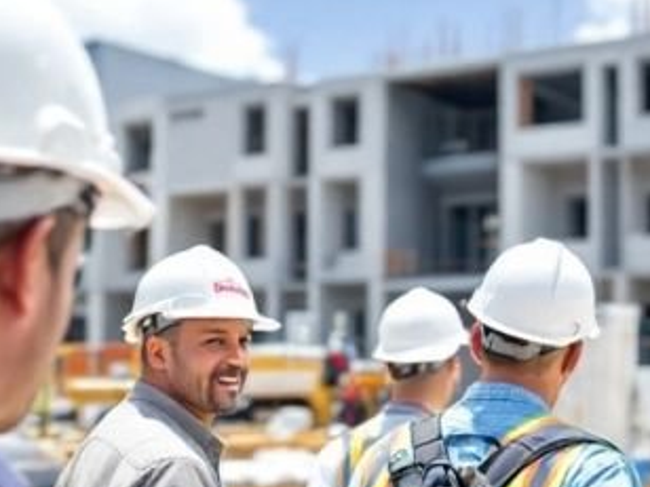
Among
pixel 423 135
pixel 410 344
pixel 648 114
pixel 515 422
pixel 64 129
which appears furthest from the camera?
pixel 423 135

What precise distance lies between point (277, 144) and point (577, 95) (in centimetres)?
867

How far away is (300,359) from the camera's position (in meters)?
23.4

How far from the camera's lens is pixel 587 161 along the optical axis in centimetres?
3112

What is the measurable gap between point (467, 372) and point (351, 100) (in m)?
20.3

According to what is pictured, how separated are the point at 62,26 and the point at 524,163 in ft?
101

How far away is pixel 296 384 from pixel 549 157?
11.0 meters

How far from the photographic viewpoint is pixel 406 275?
1332 inches

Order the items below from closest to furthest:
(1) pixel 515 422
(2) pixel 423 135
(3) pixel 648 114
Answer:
(1) pixel 515 422
(3) pixel 648 114
(2) pixel 423 135

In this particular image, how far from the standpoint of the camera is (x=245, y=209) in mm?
38178

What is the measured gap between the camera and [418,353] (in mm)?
5072

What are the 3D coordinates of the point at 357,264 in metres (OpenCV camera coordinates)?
(0.93, 0.58, 34.14)

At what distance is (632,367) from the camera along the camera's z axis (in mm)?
17499

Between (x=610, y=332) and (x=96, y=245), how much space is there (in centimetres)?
2622

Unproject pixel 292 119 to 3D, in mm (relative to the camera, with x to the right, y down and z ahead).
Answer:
(-861, -3570, 36779)

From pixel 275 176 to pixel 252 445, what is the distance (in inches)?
755

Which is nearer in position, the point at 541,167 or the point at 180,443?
the point at 180,443

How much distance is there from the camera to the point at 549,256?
3.32 meters

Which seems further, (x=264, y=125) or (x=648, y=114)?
(x=264, y=125)

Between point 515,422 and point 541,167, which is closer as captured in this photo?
point 515,422

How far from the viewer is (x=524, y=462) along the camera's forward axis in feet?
9.13

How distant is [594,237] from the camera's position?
30.2 meters

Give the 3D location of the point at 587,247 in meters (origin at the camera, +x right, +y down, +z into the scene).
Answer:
(6.48, 0.10, 30.46)
